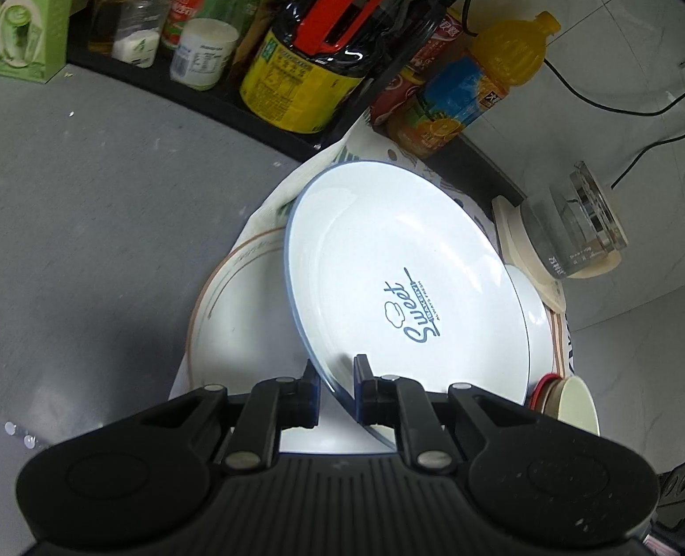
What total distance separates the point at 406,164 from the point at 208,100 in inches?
9.94

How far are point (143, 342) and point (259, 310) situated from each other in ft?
0.262

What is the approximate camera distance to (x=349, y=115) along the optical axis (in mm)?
258

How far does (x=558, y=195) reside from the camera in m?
0.399

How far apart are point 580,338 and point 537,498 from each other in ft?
4.146

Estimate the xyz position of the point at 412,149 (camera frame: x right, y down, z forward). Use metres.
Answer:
(0.094, -0.172, 0.410)

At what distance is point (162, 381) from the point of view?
6.79 inches

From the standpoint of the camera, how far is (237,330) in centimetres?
19.6

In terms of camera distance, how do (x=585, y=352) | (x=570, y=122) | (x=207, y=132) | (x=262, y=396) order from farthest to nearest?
1. (x=585, y=352)
2. (x=570, y=122)
3. (x=207, y=132)
4. (x=262, y=396)

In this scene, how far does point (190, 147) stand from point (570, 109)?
0.525 m

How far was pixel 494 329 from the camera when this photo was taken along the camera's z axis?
22.9 cm

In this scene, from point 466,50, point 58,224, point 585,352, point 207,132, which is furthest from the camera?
point 585,352

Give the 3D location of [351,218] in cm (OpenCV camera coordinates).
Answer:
(0.6, -3.8, 21.1)

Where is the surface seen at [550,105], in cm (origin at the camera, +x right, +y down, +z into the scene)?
(31.9, -26.6, 37.9)

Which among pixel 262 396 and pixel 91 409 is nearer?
pixel 262 396

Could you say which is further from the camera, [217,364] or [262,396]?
[217,364]

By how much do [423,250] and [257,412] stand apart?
19.1cm

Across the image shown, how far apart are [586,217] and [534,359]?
0.215 m

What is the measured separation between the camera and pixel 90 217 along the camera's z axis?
0.178 metres

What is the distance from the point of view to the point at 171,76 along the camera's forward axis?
0.240 metres

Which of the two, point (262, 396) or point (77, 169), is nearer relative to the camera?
point (262, 396)

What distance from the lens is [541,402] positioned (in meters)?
0.238

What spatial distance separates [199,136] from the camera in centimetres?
25.3
